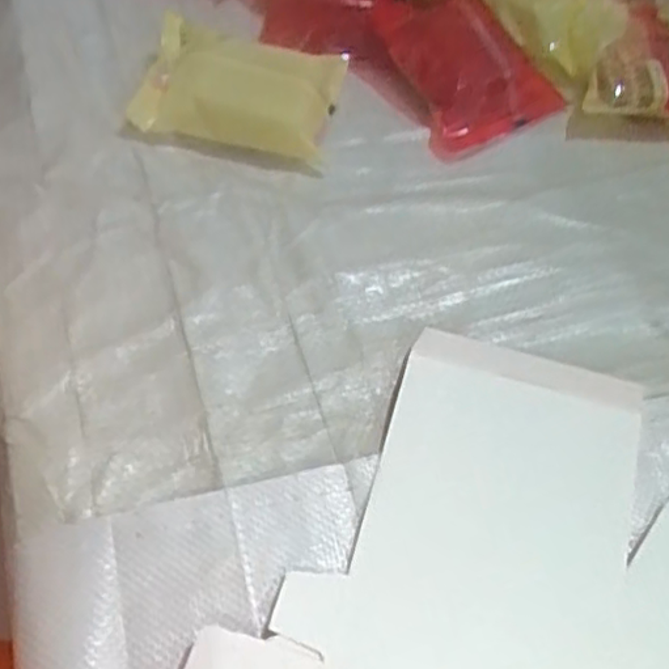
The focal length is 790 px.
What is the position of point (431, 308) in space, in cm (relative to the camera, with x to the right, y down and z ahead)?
(5.6, -1.5, 45.4)

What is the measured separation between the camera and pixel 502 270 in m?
0.46

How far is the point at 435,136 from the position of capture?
1.707 feet

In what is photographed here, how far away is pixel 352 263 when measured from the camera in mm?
465

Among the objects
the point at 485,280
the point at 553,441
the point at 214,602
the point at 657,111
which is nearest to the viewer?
the point at 214,602

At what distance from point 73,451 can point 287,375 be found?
0.12 m

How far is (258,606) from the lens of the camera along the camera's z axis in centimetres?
35.9

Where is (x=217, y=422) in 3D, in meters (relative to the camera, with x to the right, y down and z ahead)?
(-0.060, 0.045, 0.409)

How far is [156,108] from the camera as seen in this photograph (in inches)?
19.80

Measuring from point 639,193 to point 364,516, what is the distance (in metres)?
0.29

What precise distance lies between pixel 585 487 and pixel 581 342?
0.09 meters

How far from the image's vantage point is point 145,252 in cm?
46.5

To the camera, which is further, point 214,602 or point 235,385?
point 235,385

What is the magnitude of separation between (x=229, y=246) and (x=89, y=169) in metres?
0.10

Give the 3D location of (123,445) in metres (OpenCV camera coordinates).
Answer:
(-0.107, 0.056, 0.401)

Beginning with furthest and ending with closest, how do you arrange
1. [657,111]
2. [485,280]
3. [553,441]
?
1. [657,111]
2. [485,280]
3. [553,441]

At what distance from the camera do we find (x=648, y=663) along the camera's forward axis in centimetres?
34.9

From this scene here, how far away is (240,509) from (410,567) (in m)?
0.09

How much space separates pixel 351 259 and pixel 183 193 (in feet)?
0.37

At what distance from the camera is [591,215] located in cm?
49.2

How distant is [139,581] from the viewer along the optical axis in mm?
363

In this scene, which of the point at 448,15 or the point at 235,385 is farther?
the point at 448,15

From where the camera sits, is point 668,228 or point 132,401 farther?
point 668,228
